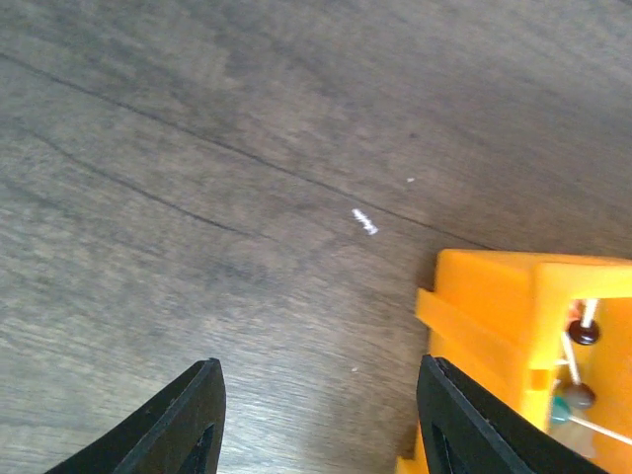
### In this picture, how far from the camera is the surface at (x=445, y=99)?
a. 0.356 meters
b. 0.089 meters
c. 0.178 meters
c

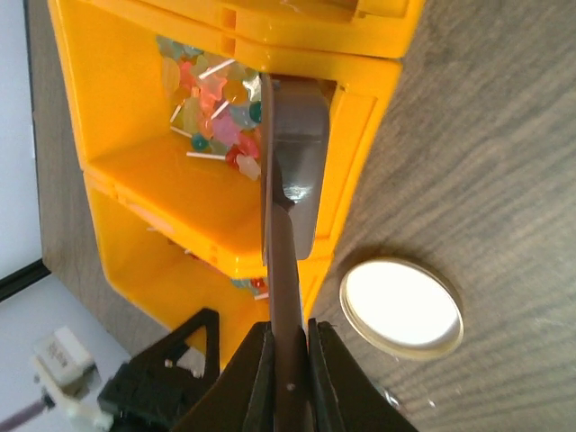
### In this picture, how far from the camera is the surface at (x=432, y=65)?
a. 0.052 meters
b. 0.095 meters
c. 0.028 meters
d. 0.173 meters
d

